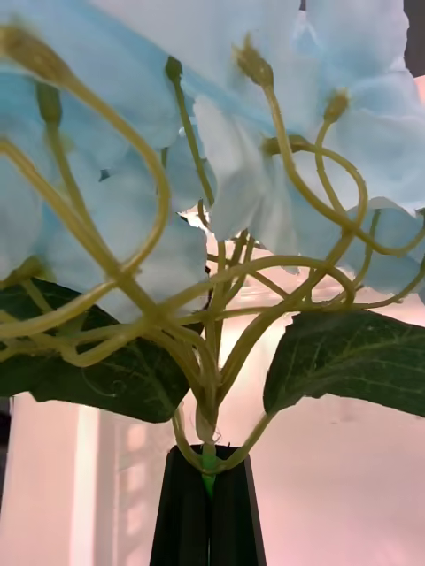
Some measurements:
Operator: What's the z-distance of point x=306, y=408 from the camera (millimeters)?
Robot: 275 millimetres
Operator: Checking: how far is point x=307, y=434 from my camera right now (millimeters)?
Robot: 270 millimetres
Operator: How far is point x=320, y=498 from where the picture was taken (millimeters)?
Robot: 249 millimetres
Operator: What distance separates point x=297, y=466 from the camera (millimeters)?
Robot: 264 millimetres
